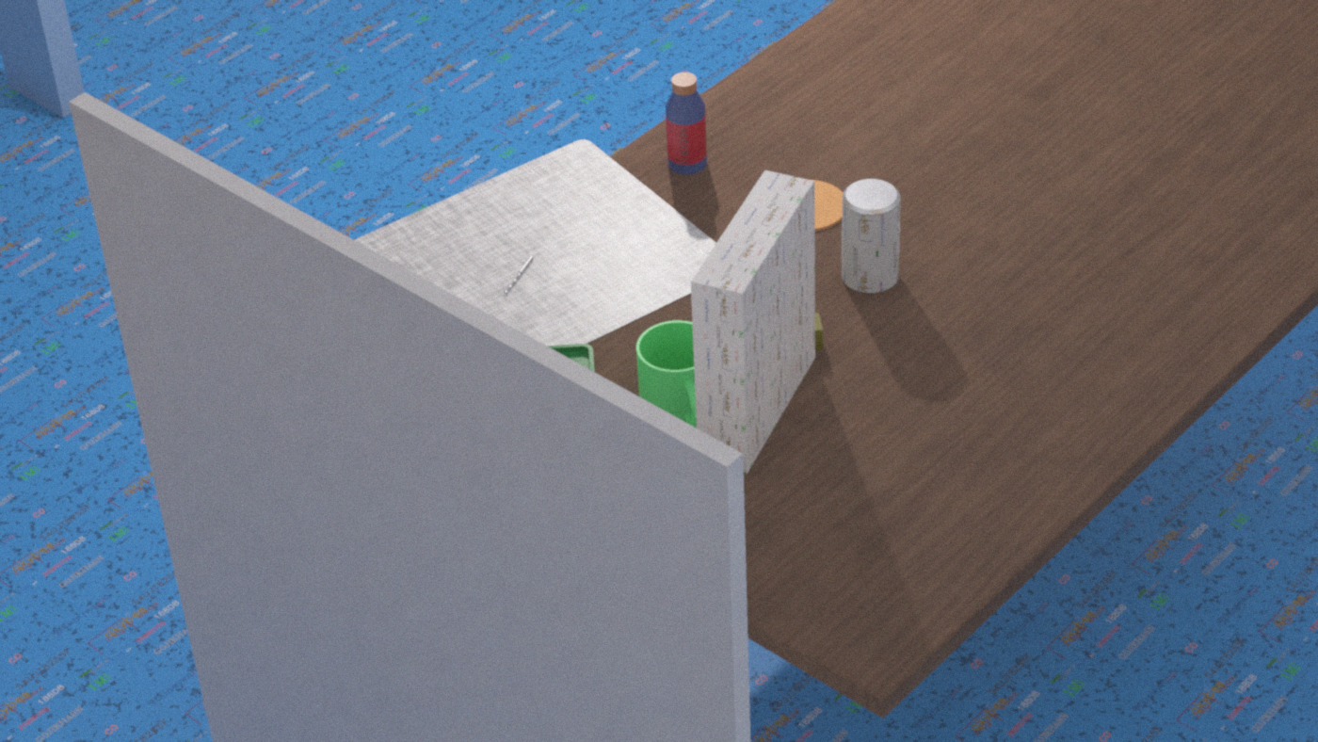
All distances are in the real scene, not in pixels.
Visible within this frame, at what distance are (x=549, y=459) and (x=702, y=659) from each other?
0.221 m

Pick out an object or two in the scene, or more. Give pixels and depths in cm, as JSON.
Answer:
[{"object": "bottle", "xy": [685, 126], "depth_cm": 319.5}]

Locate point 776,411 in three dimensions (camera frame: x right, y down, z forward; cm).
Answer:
(12.8, 4.5, 287.4)

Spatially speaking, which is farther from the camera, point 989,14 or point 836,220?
point 989,14

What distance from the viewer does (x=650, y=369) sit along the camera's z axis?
2.838 metres

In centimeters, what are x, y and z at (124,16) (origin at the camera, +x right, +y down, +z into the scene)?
(-95.7, -63.5, 473.0)

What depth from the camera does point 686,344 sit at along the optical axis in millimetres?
2909

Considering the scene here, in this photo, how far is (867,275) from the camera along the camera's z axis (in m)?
3.028

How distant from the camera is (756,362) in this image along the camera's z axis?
9.072ft

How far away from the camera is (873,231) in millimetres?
2986

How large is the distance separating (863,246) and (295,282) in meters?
0.797

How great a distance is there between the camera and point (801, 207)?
2786 millimetres

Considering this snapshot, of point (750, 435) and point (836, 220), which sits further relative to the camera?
point (836, 220)

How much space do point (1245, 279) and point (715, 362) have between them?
694 millimetres

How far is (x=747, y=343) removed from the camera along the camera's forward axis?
8.930 ft

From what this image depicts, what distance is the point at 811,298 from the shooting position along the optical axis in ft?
9.507

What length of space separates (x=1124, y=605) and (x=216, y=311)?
146.0cm

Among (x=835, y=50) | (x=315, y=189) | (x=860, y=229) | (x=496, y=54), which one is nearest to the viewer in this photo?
(x=860, y=229)
